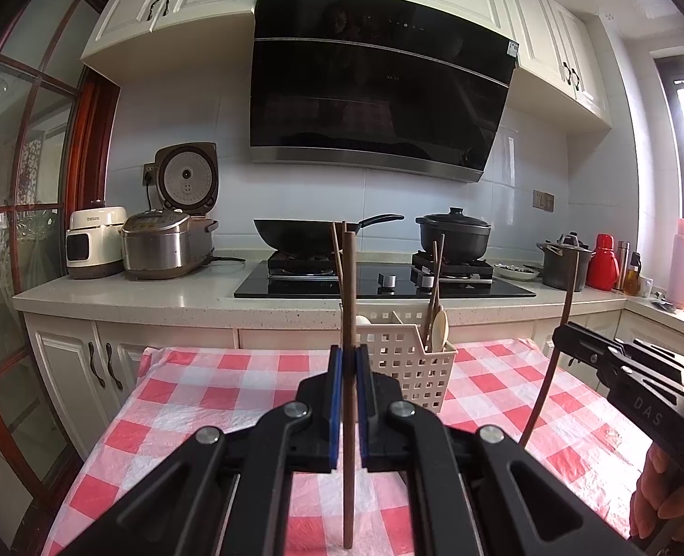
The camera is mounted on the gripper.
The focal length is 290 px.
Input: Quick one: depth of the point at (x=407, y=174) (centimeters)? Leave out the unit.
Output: 108.8
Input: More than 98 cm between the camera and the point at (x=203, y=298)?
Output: no
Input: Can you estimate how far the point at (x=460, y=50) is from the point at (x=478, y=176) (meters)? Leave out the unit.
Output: 0.527
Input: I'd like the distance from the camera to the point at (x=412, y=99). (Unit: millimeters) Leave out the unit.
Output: 812
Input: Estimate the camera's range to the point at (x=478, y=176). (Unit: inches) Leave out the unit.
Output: 40.5
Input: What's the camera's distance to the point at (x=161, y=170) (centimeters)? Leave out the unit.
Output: 83.7
